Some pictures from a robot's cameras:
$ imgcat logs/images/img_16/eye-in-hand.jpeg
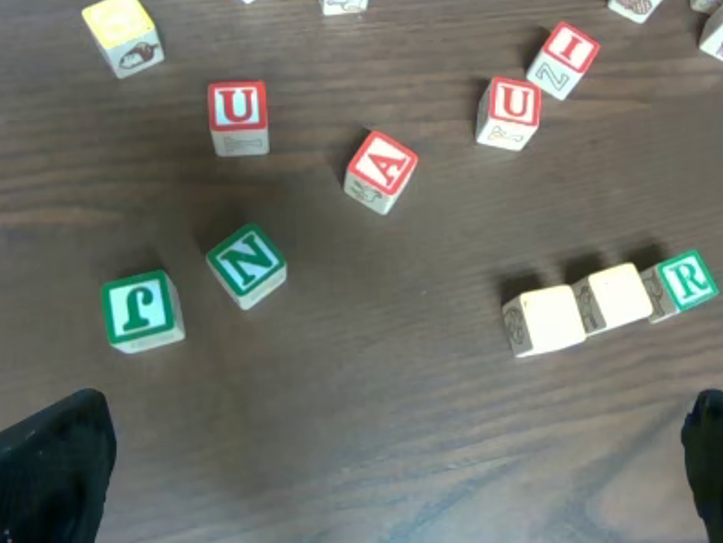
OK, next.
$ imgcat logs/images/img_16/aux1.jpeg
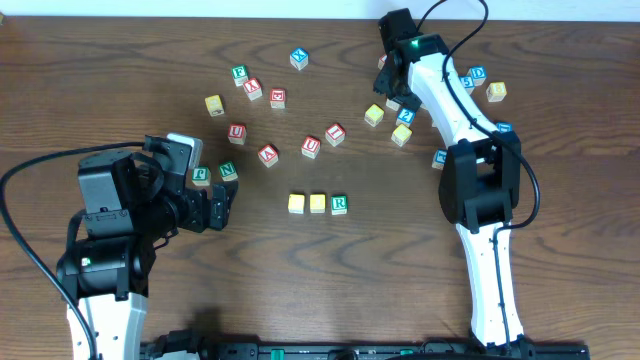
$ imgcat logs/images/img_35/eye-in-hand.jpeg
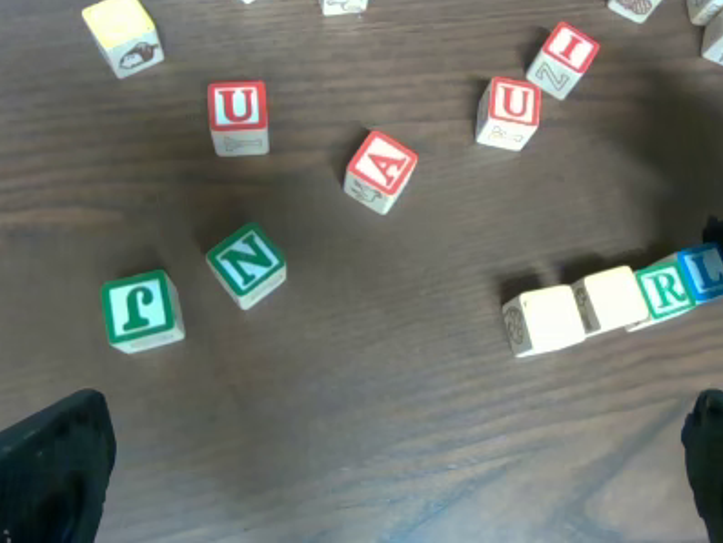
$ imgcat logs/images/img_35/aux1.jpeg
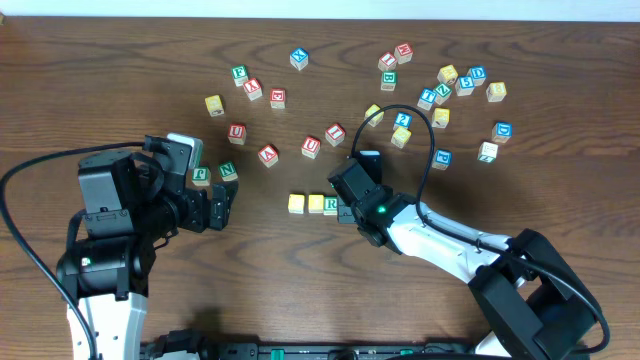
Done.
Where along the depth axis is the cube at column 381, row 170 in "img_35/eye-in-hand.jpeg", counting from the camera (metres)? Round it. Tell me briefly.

The cube at column 381, row 170 in "img_35/eye-in-hand.jpeg" sits about 0.31 m away.

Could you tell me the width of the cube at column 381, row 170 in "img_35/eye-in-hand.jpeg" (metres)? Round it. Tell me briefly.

Just about 0.03 m.

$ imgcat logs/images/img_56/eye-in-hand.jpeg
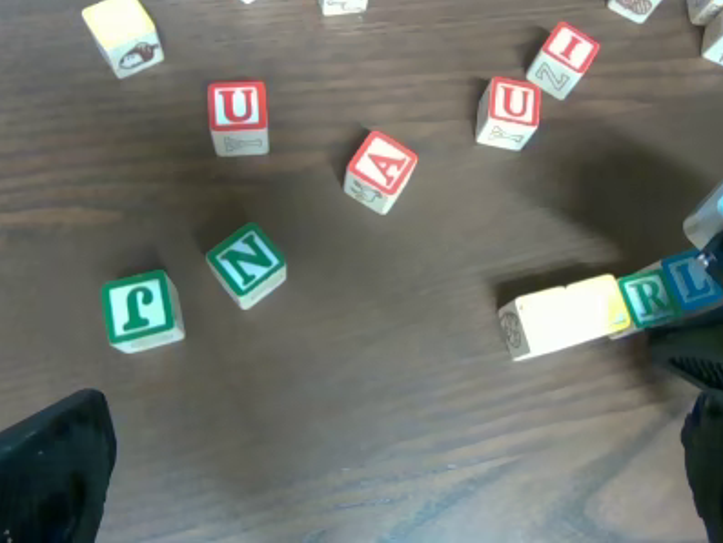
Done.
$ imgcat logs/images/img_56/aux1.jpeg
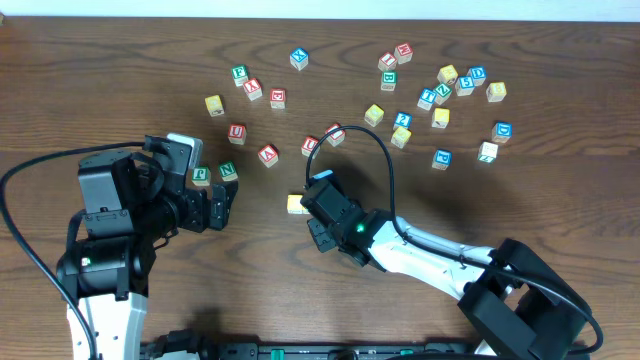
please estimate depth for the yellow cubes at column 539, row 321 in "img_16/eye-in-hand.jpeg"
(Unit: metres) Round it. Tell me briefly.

It's 0.30 m away.

